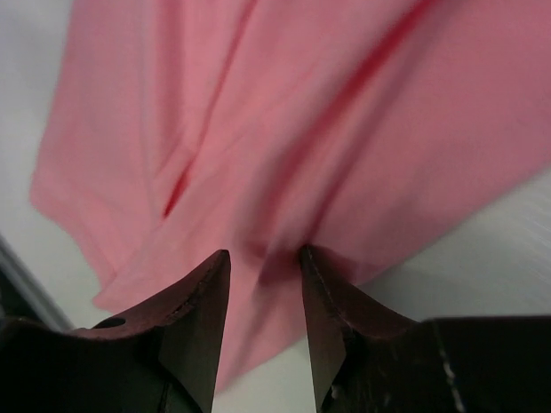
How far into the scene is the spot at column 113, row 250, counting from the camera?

I'd say 9.9 inches.

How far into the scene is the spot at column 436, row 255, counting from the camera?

I'd say 4.9 inches.

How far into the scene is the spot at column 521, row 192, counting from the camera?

I'd say 4.1 inches.

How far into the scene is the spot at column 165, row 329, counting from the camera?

I'd say 2.6 inches.

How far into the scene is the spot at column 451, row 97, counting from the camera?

I'd say 4.3 inches.

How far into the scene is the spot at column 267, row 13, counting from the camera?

I'd say 5.3 inches.

